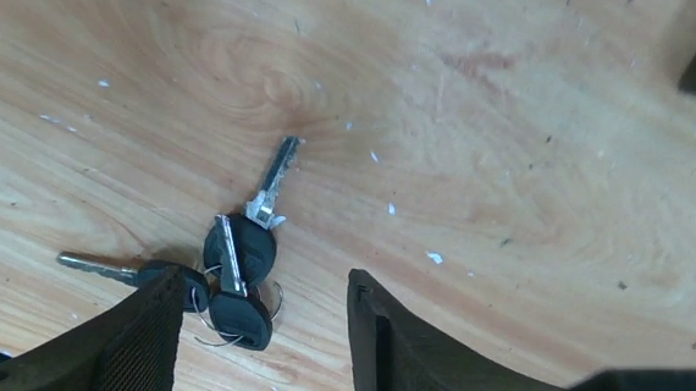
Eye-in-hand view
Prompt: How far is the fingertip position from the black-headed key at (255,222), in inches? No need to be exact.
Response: 2

